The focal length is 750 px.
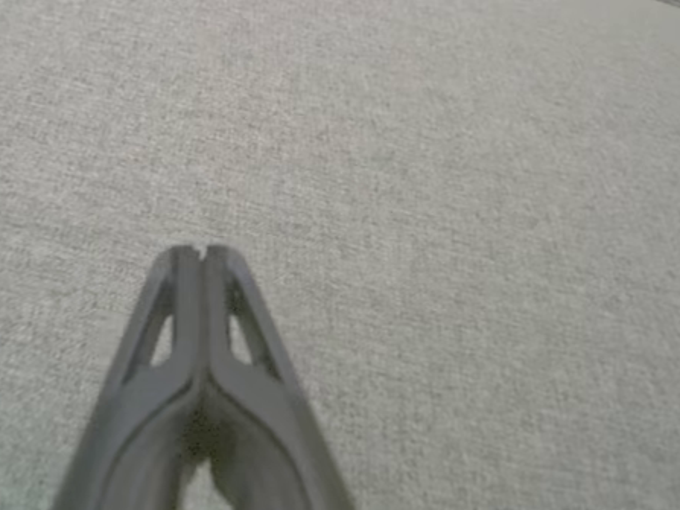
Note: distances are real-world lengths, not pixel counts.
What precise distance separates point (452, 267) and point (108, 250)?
87mm

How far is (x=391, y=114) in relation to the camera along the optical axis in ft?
0.762

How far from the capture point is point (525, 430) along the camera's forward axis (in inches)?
6.87

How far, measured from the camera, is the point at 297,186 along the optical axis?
19.6 centimetres

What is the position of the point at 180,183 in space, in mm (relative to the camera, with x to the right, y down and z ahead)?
(-39, -18, 181)

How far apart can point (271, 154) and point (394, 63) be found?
0.077 metres

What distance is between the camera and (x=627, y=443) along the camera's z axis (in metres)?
0.183

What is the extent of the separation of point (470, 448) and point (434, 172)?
84 mm

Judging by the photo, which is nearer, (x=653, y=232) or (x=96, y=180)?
(x=96, y=180)

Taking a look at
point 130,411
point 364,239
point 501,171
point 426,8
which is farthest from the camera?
point 426,8

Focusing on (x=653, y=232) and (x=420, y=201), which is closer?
(x=420, y=201)

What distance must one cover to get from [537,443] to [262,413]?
0.112 m

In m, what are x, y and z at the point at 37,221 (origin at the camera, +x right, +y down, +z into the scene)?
(-0.067, -0.007, 0.157)

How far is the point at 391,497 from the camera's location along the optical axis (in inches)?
5.99

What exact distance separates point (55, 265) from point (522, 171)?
145mm

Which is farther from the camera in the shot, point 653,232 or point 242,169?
point 653,232

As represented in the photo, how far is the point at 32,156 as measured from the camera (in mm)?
168

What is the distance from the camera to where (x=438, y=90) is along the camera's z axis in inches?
9.95

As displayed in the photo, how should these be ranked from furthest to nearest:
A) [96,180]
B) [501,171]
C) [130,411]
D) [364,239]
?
1. [501,171]
2. [364,239]
3. [96,180]
4. [130,411]

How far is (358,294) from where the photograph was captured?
180 mm

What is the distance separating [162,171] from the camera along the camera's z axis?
0.181 m

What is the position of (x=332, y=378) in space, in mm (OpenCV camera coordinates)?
(-2, 26, 162)

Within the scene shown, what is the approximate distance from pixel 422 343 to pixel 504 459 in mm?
29
